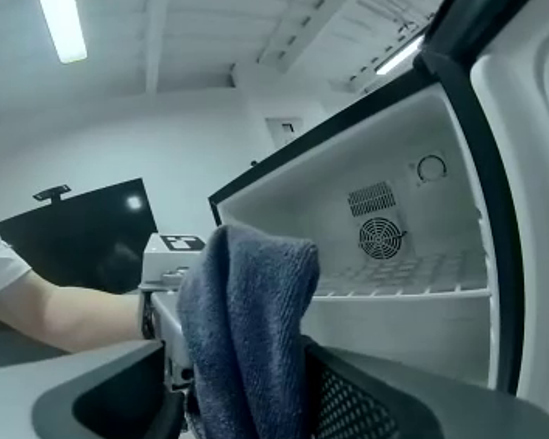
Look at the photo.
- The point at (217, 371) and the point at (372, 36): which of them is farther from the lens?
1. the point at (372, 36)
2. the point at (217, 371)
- 1. the point at (372, 36)
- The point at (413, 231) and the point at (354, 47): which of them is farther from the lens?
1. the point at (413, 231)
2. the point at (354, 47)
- 2. the point at (354, 47)
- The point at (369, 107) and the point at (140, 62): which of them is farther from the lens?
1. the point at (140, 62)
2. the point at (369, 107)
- 1. the point at (140, 62)
